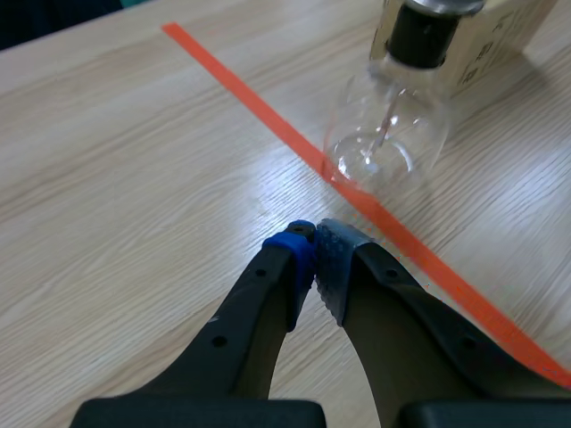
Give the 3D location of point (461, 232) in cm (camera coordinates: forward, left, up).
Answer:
(29.2, -14.5, -0.9)

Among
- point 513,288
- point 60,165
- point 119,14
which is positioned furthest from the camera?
point 119,14

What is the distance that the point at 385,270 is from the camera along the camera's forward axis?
3.40 inches

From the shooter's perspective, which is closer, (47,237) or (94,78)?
(47,237)

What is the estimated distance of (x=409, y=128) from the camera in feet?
0.838

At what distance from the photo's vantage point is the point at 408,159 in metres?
0.275

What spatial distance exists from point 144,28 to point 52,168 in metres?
0.218

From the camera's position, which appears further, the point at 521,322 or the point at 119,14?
the point at 119,14

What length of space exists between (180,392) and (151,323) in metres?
0.215

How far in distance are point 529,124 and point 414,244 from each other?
204 mm

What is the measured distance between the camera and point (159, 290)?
258 mm

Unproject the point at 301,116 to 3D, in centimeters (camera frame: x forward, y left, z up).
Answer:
(35.2, -1.2, 10.6)

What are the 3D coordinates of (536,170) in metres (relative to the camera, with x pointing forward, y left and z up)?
(0.329, -0.235, 0.048)

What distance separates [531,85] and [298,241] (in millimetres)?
424

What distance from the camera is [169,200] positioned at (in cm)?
29.7

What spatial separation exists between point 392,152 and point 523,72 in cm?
26.0

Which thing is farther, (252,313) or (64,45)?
(64,45)

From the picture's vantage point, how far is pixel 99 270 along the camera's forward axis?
26.4 cm

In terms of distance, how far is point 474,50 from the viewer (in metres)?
0.321

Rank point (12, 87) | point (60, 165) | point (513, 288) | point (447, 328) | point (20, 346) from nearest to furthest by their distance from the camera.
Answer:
point (447, 328)
point (20, 346)
point (513, 288)
point (60, 165)
point (12, 87)

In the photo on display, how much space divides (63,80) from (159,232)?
224mm

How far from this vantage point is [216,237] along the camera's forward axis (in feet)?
0.923

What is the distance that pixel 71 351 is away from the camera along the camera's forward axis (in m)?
0.235
